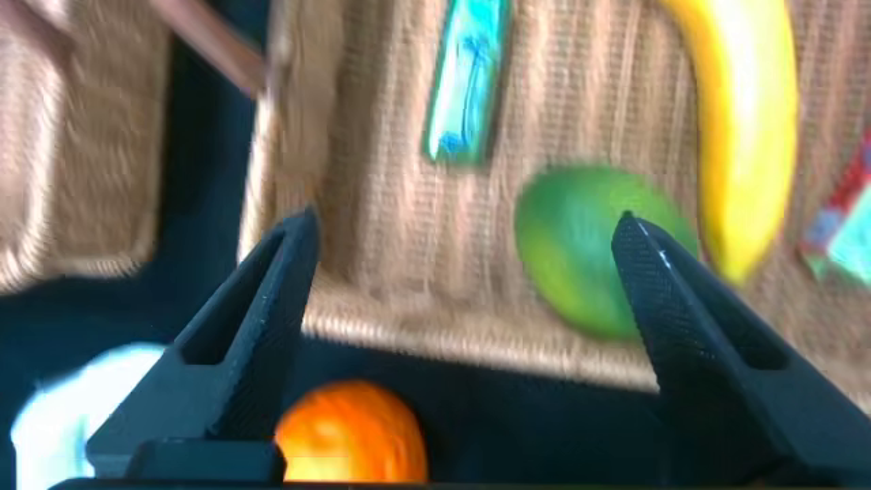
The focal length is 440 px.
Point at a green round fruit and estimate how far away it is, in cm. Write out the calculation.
Location: (576, 199)
Edges: (549, 304), (641, 179)
Size in the image = sqrt((641 - 549)^2 + (304 - 179)^2) = 155 px
Real size ≈ 6.1 cm
Distance from the camera = focal length * real size / size in the image = 440 * 6.1 / 155 = 17.3 cm
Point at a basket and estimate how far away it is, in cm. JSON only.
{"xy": [425, 293], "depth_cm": 22.9}
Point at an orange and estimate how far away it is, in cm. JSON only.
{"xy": [349, 437], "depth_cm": 17.7}
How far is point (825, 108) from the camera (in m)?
0.218
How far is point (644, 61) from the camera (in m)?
0.221
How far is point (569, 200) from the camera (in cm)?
17.0
